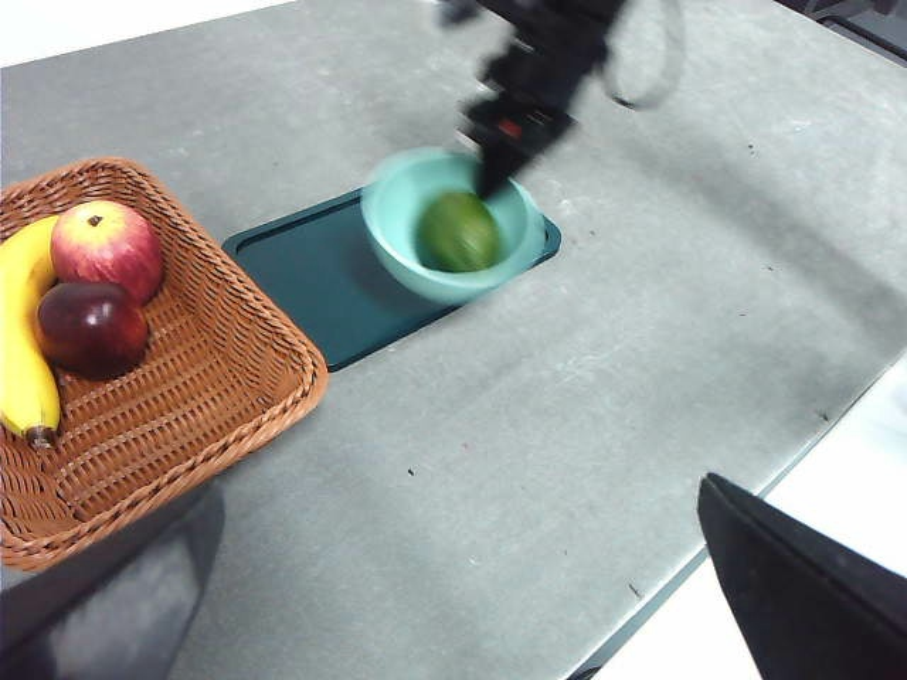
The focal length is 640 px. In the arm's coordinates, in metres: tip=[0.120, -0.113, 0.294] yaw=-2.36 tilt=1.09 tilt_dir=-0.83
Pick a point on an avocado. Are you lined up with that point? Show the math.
Avocado: at (461, 234)
Spot straight below the gripper: below the picture
Offset right in the picture ≈ 0.014 m
Offset up in the picture ≈ 0.338 m
Picture right, in the arm's axes = (cos(yaw), sin(yaw)) = (cos(-2.36), sin(-2.36)) = (-0.710, -0.704)
Picture up, in the arm's axes = (-sin(yaw), cos(yaw)) = (0.704, -0.710)
Move = offset right * picture right + offset up * picture up = 0.014 * (-0.710, -0.704) + 0.338 * (0.704, -0.710) = (0.228, -0.250) m
Goal = tip + move = (0.120, -0.113) + (0.228, -0.250) = (0.348, -0.363) m
Distance to move = sqrt(0.228^2 + (-0.250)^2) = 0.338 m
Lined up (within 0.02 m)? 0.338 >= 0.02, so no
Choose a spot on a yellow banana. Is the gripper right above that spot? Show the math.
Yellow banana: at (21, 356)
Spot straight below the gripper: below the picture
Offset right in the picture ≈ -0.258 m
Offset up in the picture ≈ 0.201 m
Picture right, in the arm's axes = (cos(yaw), sin(yaw)) = (cos(-2.36), sin(-2.36)) = (-0.710, -0.704)
Picture up, in the arm's axes = (-sin(yaw), cos(yaw)) = (0.704, -0.710)
Move = offset right * picture right + offset up * picture up = -0.258 * (-0.710, -0.704) + 0.201 * (0.704, -0.710) = (0.325, 0.039) m
Goal = tip + move = (0.120, -0.113) + (0.325, 0.039) = (0.445, -0.074) m
Distance to move = sqrt(0.325^2 + 0.039^2) = 0.327 m
Lined up (within 0.02 m)? 0.327 >= 0.02, so no
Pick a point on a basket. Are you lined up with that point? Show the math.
Basket: at (158, 411)
Spot straight below the gripper: below the picture
Offset right in the picture ≈ -0.185 m
Offset up in the picture ≈ 0.192 m
Picture right, in the arm's axes = (cos(yaw), sin(yaw)) = (cos(-2.36), sin(-2.36)) = (-0.710, -0.704)
Picture up, in the arm's axes = (-sin(yaw), cos(yaw)) = (0.704, -0.710)
Move = offset right * picture right + offset up * picture up = -0.185 * (-0.710, -0.704) + 0.192 * (0.704, -0.710) = (0.267, -0.006) m
Goal = tip + move = (0.120, -0.113) + (0.267, -0.006) = (0.387, -0.119) m
Distance to move = sqrt(0.267^2 + (-0.006)^2) = 0.267 m
Lined up (within 0.02 m)? 0.267 >= 0.02, so no
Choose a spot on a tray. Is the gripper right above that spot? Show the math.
Tray: at (333, 284)
Spot straight below the gripper: below the picture
Offset right in the picture ≈ -0.087 m
Offset up in the picture ≈ 0.326 m
Picture right, in the arm's axes = (cos(yaw), sin(yaw)) = (cos(-2.36), sin(-2.36)) = (-0.710, -0.704)
Picture up, in the arm's axes = (-sin(yaw), cos(yaw)) = (0.704, -0.710)
Move = offset right * picture right + offset up * picture up = -0.087 * (-0.710, -0.704) + 0.326 * (0.704, -0.710) = (0.291, -0.170) m
Goal = tip + move = (0.120, -0.113) + (0.291, -0.170) = (0.411, -0.283) m
Distance to move = sqrt(0.291^2 + (-0.170)^2) = 0.337 m
Lined up (within 0.02 m)? 0.337 >= 0.02, so no
